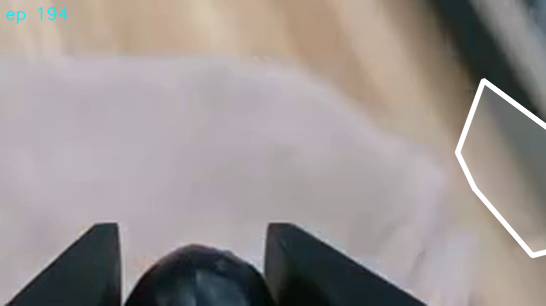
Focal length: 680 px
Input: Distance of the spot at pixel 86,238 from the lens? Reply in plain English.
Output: The spot at pixel 86,238 is at a depth of 0.098m.
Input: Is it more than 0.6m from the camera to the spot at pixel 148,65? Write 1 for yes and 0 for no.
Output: 0
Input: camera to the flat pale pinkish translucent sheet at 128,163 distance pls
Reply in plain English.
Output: Relative to the camera, the flat pale pinkish translucent sheet at 128,163 sits at a depth of 0.321m.
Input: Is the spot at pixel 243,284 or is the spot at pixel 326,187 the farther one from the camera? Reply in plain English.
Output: Between the spot at pixel 243,284 and the spot at pixel 326,187, the object deeper in the scene is the spot at pixel 326,187.
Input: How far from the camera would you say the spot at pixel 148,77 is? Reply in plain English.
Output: In camera coordinates, the spot at pixel 148,77 has a depth of 0.335m.
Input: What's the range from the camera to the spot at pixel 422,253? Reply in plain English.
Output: The camera sees the spot at pixel 422,253 at a depth of 0.308m.
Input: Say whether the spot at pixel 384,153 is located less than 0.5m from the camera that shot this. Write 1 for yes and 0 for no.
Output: 1
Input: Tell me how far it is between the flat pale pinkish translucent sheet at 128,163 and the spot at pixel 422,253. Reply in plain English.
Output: The actual distance between the flat pale pinkish translucent sheet at 128,163 and the spot at pixel 422,253 is close to 0.137m.
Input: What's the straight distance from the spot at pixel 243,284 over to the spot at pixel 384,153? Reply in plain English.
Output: As the crow flies, the spot at pixel 243,284 to the spot at pixel 384,153 is 0.219m.
